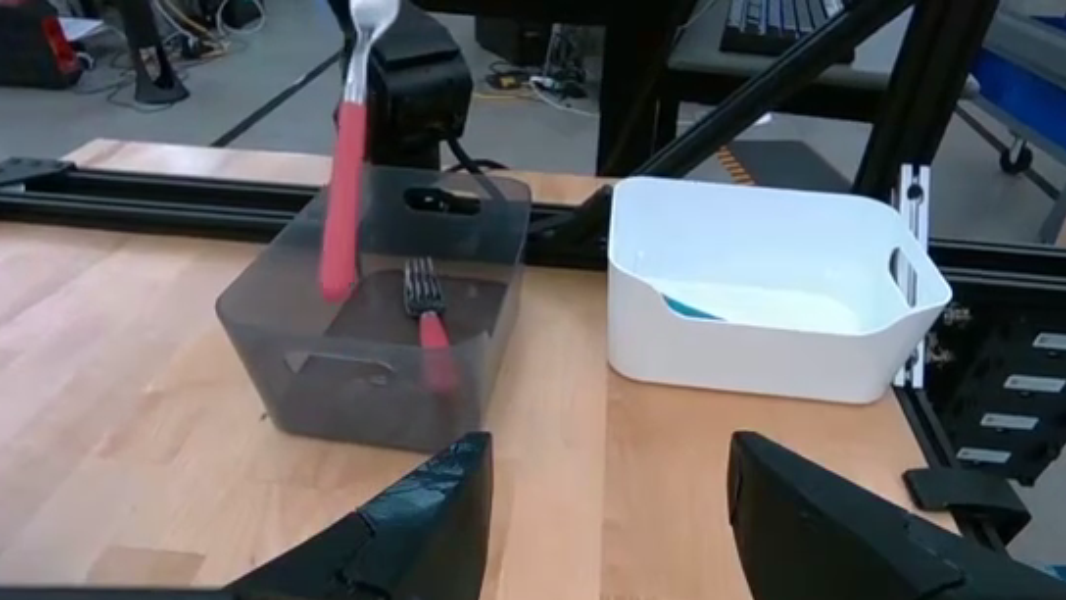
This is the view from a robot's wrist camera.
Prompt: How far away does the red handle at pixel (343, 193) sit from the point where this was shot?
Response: 332 mm

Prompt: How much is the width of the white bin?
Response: 186 mm

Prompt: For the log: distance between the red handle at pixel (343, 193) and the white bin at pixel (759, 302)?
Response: 305 mm

